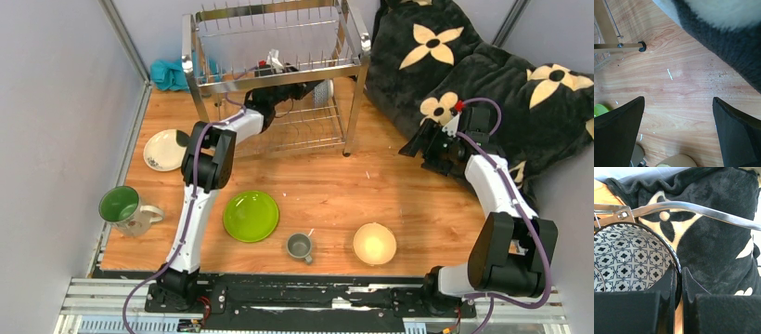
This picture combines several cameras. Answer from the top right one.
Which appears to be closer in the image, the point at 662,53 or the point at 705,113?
the point at 705,113

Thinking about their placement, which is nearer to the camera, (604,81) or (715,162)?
(715,162)

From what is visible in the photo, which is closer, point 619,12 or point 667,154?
point 619,12

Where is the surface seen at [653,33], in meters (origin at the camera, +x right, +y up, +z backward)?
(-0.051, 0.106, -0.286)

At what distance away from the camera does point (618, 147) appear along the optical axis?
94 millimetres

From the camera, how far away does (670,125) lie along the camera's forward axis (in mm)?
335

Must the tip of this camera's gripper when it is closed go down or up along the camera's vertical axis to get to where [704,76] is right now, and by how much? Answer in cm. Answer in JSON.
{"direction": "up", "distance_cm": 3.2}

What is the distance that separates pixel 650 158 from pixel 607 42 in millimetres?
359

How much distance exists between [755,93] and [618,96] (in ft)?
1.25

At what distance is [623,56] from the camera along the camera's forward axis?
1.189 ft

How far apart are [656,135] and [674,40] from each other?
0.859 ft

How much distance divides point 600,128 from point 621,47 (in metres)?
0.22

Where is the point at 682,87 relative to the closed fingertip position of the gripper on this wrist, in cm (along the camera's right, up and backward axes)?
(1.1, 1.0, -13.3)

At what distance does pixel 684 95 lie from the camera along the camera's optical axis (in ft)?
0.94

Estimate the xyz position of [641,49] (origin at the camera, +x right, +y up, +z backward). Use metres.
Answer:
(-0.082, 0.078, -0.311)

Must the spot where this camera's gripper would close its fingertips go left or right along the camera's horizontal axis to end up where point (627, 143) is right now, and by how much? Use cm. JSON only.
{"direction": "left", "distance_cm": 4.0}

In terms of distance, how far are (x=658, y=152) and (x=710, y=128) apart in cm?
20.4

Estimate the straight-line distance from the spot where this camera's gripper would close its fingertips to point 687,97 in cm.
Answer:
13.5

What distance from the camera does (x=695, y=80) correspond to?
26.1 cm

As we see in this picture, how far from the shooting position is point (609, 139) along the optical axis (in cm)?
8.3

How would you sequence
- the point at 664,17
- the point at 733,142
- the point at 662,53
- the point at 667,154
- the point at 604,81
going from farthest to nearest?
the point at 604,81, the point at 667,154, the point at 662,53, the point at 664,17, the point at 733,142

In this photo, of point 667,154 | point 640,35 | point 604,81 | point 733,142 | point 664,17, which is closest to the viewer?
point 733,142

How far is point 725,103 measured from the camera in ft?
0.40

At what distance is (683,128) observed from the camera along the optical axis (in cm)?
31.4

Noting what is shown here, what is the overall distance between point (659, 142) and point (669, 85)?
0.18 metres

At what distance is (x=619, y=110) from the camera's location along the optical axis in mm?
104
